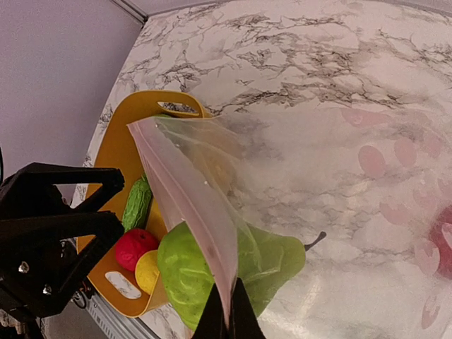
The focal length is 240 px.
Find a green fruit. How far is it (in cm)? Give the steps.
Pixel: (134, 217)
Edge pixels: (127, 201), (149, 207)
Span in pixels = √((149 - 127)² + (207 - 201)²) = 23 px
Real span ≈ 4.1 cm
Distance from the camera = focal length × real span / span in pixels = 240 × 4.1 / 23 = 42.8 cm
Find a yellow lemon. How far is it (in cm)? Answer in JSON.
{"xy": [146, 271], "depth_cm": 31.8}
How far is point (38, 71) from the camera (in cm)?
50.3
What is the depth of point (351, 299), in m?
0.24
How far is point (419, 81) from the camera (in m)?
0.24
